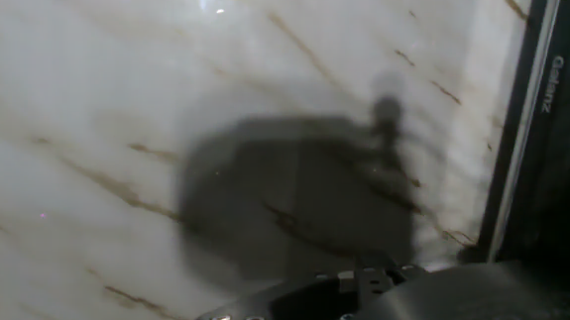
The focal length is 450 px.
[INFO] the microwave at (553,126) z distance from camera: 36.2 cm.
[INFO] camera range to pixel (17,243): 38.7 cm.
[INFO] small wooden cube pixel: Small wooden cube not visible.
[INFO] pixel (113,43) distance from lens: 35.6 cm.
